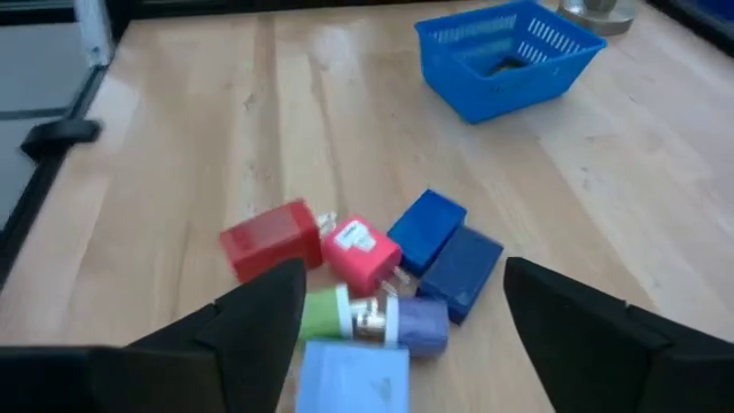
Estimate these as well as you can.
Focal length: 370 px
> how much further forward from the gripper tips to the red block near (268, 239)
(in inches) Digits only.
3.8
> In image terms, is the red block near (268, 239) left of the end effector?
yes
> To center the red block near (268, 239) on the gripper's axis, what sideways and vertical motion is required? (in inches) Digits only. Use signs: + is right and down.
-2.7, 1.4
